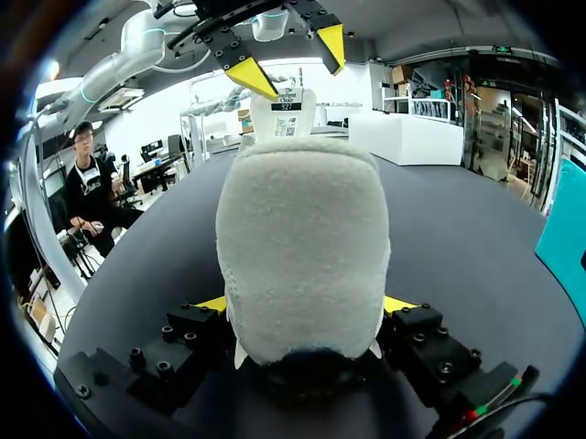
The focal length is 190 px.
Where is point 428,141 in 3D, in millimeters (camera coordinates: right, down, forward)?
(356, -243, 435)

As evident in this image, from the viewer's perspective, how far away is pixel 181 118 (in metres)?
1.463

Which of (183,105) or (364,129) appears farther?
(183,105)

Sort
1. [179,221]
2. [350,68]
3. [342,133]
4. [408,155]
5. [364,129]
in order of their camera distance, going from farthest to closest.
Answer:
[350,68], [342,133], [364,129], [408,155], [179,221]

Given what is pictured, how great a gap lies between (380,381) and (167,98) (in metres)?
5.837

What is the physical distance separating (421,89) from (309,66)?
104.70 inches

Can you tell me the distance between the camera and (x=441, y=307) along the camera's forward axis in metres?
0.118

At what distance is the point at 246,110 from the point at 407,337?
14.989 feet

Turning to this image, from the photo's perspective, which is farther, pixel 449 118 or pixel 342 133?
pixel 449 118

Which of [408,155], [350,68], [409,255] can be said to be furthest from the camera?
[350,68]

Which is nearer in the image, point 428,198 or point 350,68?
point 428,198

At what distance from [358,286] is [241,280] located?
40 mm

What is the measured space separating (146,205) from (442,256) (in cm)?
432.1

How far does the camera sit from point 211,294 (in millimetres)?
154

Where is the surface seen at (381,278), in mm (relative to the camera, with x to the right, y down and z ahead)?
(27, 19, 64)

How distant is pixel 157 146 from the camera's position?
3.738m

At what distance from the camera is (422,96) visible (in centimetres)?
254.7

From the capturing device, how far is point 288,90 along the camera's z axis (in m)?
0.141

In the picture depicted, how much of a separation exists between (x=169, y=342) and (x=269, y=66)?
5.217m

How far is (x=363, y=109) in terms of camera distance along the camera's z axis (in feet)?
11.849

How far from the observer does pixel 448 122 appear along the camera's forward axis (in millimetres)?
2193

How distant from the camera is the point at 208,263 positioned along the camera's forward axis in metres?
0.191

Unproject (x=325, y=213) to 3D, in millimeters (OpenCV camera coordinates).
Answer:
(6, -3, 57)
